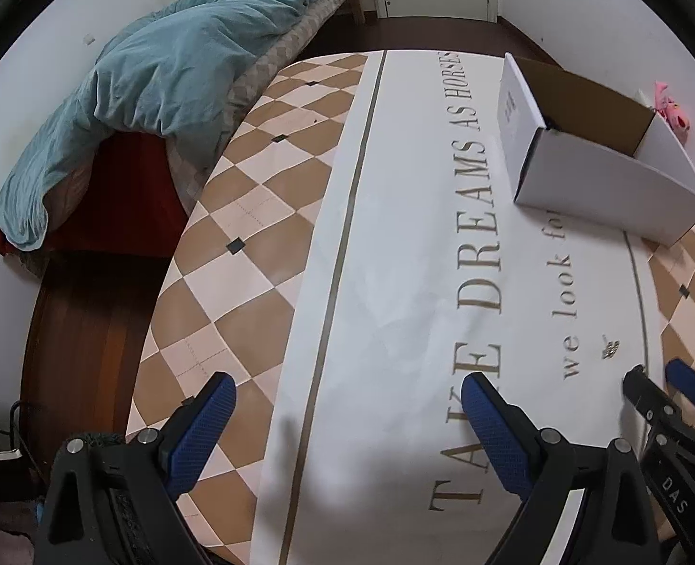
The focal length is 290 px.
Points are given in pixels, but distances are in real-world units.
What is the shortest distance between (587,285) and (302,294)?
18.9cm

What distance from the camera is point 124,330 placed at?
751mm

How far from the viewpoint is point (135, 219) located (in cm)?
43.9

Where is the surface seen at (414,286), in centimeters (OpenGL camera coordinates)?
(3.9, -0.2, -16.7)

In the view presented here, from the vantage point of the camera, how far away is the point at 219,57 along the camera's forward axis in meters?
0.268

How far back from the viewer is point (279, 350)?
166 millimetres

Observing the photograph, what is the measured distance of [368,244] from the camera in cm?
18.5

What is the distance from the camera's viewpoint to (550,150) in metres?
0.126

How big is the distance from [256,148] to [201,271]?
0.434ft

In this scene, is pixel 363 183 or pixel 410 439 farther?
pixel 363 183

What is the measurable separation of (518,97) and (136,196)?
1.753ft

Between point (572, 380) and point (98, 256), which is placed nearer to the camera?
point (572, 380)

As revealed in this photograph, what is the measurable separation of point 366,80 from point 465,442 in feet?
1.150

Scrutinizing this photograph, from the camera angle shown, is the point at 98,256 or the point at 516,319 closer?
the point at 516,319

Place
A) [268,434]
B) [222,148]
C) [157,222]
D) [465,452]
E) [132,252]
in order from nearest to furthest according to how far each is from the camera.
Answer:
[465,452] → [268,434] → [222,148] → [157,222] → [132,252]

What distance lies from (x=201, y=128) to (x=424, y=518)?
1.352 feet

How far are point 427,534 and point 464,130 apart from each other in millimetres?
294

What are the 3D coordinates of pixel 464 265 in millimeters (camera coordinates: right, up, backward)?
(70, 10, -167)

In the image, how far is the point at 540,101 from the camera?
0.184 meters

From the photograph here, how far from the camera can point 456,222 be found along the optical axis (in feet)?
0.592

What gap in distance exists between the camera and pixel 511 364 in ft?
0.453

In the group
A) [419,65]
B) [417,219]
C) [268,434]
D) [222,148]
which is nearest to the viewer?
[268,434]

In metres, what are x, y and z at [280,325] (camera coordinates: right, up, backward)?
(-0.040, -0.026, -0.172)
